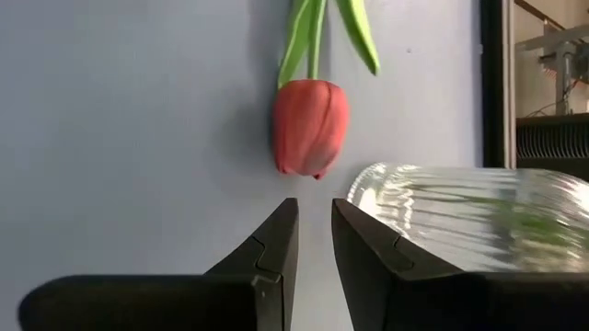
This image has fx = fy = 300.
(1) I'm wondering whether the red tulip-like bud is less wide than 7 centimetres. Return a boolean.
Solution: True
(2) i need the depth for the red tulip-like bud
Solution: The red tulip-like bud is at a depth of 12.2 centimetres.
